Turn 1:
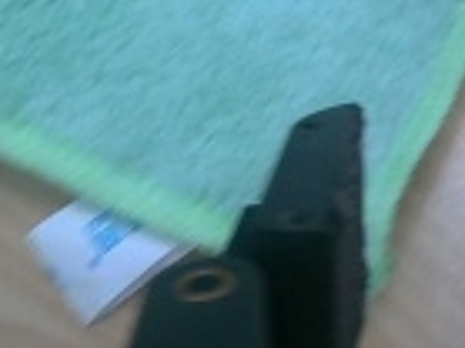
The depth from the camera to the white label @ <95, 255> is 14.9 centimetres.
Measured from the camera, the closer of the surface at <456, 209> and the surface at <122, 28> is the surface at <456, 209>.
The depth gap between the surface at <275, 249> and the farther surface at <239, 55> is 8.2 centimetres.
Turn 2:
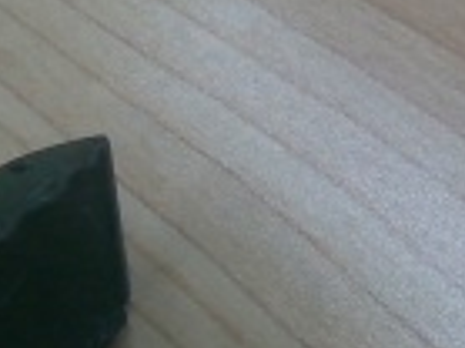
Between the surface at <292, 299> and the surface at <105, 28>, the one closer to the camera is the surface at <292, 299>.
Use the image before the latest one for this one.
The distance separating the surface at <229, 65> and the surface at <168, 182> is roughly 2.8 centimetres.
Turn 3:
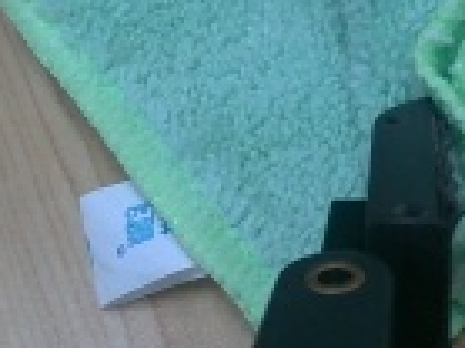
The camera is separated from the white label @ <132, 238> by 12.8 centimetres.
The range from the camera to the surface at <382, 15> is 10.6 centimetres.
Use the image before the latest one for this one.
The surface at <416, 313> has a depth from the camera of 9.4 centimetres.
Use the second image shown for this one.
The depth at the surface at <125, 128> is 11.4 centimetres.
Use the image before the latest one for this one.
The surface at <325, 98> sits 10.9 centimetres from the camera.
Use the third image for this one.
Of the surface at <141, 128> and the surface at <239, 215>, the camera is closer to the surface at <239, 215>.
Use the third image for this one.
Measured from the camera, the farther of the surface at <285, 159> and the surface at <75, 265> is the surface at <75, 265>.
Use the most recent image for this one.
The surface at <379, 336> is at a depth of 6.2 centimetres.
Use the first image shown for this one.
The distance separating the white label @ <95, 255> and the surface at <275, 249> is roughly 8.0 centimetres.
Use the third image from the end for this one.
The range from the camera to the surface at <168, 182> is 15.0 centimetres.
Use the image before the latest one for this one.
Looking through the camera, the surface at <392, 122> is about 10.5 centimetres away.
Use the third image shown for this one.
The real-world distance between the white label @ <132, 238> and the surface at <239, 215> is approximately 2.5 centimetres.
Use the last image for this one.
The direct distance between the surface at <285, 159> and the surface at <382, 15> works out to 2.6 centimetres.
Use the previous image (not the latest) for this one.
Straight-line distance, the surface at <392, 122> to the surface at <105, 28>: 4.9 centimetres.
